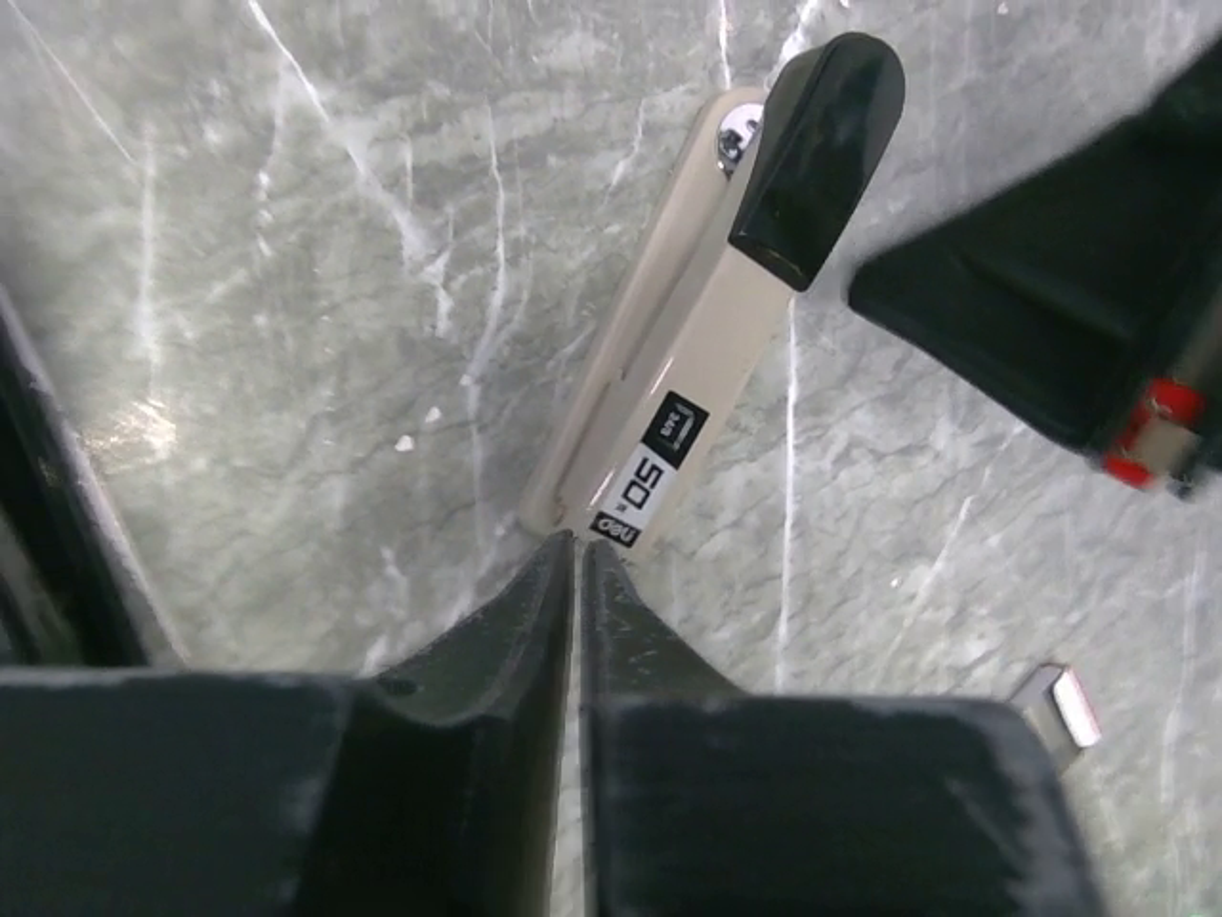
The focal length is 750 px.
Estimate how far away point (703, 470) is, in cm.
23.6
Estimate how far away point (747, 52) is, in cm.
23.5
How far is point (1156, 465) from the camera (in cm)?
13.8
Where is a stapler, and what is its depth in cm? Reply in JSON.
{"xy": [774, 170], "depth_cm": 17.7}
